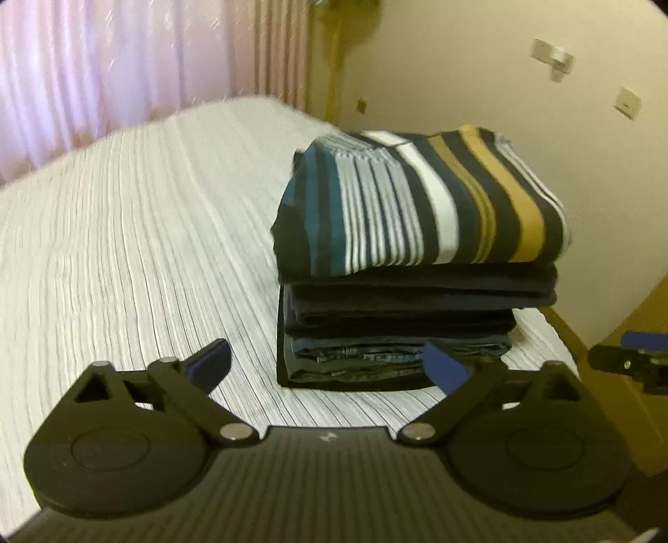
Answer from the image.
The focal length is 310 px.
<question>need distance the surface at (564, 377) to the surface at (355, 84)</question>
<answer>~2.12 m</answer>
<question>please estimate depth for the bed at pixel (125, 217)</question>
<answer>~0.60 m</answer>
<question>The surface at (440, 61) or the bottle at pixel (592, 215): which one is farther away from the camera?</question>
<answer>not in this picture</answer>
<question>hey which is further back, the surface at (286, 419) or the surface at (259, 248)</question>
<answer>the surface at (259, 248)</answer>
